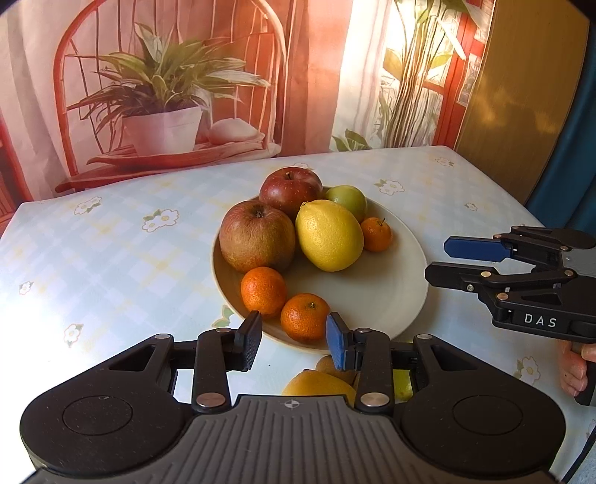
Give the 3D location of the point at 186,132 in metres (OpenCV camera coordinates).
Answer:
(-0.181, -0.205, 0.424)

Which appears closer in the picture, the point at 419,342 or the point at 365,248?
the point at 419,342

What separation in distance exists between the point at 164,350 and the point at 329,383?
0.10 m

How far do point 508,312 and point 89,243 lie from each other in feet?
1.28

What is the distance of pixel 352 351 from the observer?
10.2 cm

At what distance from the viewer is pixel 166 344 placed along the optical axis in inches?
3.48

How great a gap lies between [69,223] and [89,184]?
0.20m

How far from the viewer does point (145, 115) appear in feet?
1.24

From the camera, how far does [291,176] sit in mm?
260

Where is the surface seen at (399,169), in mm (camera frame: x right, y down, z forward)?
(174, -132, 415)

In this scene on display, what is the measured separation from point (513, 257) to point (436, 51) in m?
0.52

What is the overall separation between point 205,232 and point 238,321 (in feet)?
0.38

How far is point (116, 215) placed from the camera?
297mm

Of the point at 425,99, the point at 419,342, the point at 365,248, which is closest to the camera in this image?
the point at 419,342

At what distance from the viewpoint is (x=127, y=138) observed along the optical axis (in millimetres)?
397

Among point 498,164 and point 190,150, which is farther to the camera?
point 498,164

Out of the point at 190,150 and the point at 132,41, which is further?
the point at 190,150

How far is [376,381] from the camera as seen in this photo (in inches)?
2.70

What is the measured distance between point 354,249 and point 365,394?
166mm

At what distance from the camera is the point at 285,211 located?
24.6 cm

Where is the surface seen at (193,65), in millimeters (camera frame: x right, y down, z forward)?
(-154, -290, 343)

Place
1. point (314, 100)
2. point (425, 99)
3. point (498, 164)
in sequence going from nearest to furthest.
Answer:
point (314, 100) → point (425, 99) → point (498, 164)

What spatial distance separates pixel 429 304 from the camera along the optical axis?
23.9 centimetres
